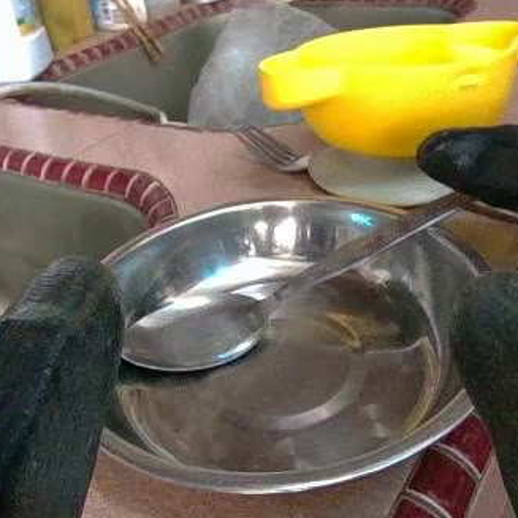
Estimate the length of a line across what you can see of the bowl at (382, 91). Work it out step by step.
Real size ≈ 11.6 cm
Endpoints: (262, 98), (512, 85)
Apparent size = √((512 - 262)² + (98 - 85)²) = 250 px
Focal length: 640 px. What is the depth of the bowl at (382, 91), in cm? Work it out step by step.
Distance = focal length · real size / apparent size = 640 · 11.6 / 250 = 29.7 cm
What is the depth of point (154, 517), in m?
0.18
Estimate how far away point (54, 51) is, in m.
0.68
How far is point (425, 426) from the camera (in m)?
0.18
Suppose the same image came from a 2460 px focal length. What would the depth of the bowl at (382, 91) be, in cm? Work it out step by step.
Distance = focal length · real size / apparent size = 2460 · 11.6 / 250 = 114.1 cm
